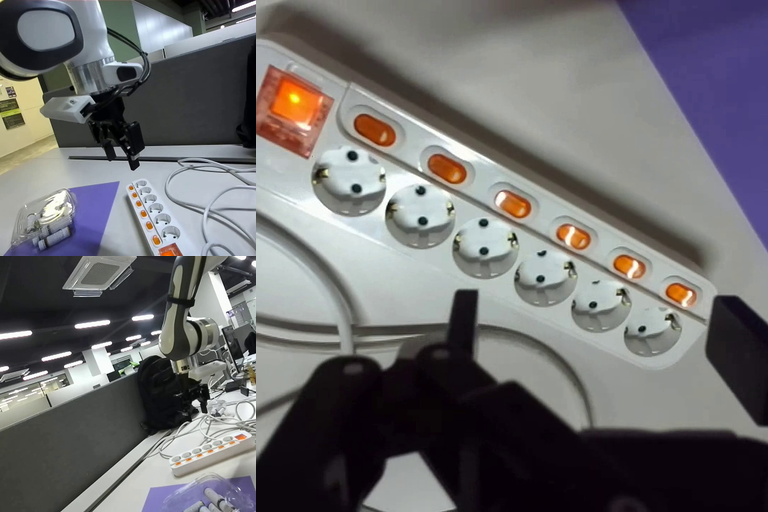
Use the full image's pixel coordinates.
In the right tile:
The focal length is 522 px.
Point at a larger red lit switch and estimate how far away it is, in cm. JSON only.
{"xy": [292, 108], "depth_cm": 26.0}
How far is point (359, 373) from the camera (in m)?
0.110
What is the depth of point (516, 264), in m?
0.315
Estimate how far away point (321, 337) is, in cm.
36.5
